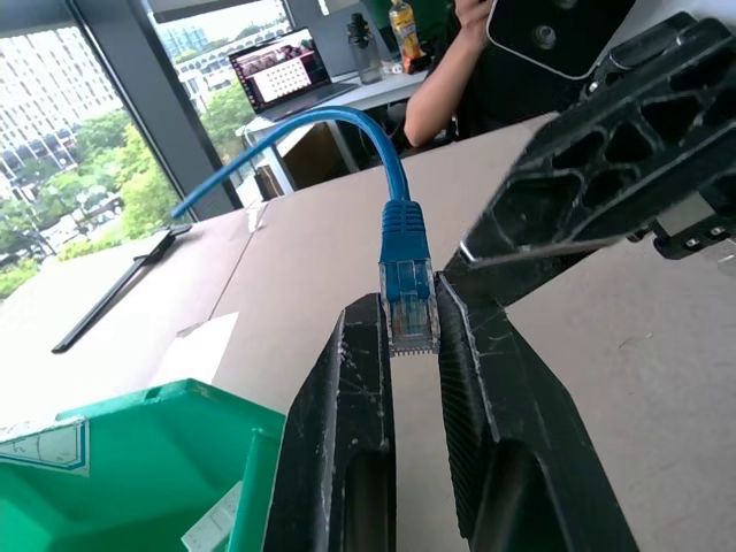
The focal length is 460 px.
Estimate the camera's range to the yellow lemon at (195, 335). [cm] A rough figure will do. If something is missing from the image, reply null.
null
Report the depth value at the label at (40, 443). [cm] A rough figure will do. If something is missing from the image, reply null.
21 cm
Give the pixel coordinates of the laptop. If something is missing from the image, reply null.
(283, 70)
